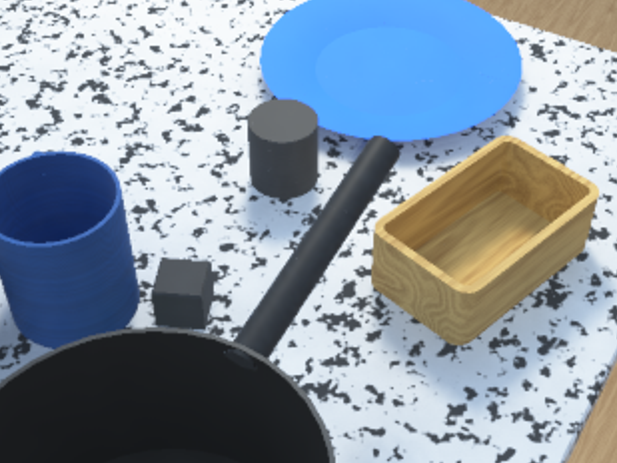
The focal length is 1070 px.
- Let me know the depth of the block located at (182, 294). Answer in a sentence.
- I'd say 0.72 metres.
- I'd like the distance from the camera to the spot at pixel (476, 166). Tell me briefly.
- Estimated at 0.79 metres.
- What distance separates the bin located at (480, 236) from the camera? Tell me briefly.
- Roughly 0.80 metres from the viewpoint.
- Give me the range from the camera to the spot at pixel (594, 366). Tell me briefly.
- Depth: 0.72 metres.
